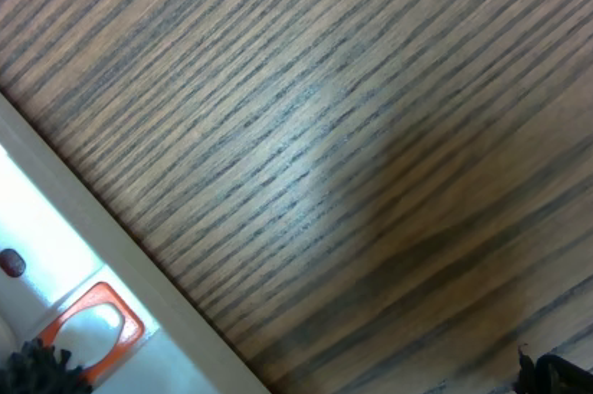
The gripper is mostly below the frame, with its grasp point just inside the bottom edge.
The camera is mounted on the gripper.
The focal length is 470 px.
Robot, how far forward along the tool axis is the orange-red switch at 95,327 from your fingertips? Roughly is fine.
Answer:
Looks like 1 cm.
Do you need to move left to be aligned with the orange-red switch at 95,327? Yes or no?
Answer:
Yes
